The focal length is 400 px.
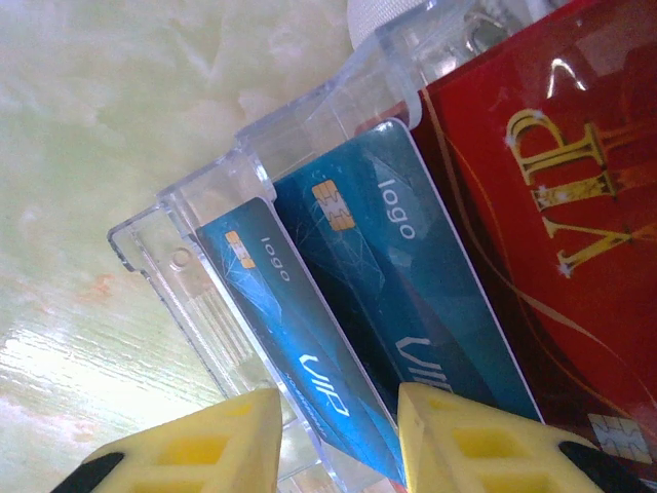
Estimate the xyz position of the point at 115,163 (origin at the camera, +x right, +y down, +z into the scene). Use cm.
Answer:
(-7.8, -3.0, 14.3)

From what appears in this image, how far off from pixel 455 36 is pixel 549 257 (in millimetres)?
42

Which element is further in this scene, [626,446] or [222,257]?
[222,257]

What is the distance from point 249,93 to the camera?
146 mm

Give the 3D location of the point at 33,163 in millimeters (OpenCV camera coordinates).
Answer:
(-105, -29, 139)

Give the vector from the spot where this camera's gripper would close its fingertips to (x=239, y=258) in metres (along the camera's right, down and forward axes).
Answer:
(-0.026, -0.034, 0.013)

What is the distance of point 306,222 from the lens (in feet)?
0.309

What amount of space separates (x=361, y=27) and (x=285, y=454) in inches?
6.66

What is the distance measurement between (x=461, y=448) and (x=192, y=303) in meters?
0.114

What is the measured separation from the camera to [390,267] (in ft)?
0.268

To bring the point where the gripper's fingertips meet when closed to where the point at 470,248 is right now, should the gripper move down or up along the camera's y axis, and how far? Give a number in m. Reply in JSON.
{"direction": "up", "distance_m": 0.036}

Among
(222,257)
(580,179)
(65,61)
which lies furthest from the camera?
(65,61)

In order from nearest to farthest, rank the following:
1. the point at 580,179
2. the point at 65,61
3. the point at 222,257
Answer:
the point at 580,179, the point at 222,257, the point at 65,61

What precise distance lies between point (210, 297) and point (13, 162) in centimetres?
8.3

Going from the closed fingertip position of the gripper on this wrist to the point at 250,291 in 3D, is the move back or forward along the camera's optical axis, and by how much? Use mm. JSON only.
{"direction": "forward", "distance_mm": 19}

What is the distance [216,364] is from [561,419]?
0.397 ft

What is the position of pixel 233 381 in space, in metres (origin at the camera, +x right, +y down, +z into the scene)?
(-0.039, 0.054, 0.161)

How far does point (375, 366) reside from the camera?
0.104 metres

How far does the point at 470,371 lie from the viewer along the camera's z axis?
0.080 m

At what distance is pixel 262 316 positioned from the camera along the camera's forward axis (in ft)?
0.380

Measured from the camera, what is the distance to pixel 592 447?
62mm

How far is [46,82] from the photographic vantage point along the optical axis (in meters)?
0.136

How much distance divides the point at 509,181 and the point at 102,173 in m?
0.137

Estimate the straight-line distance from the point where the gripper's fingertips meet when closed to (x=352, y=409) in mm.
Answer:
15

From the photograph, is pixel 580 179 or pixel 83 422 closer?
pixel 580 179

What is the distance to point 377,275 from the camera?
0.086 metres

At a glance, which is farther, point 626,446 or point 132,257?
point 132,257
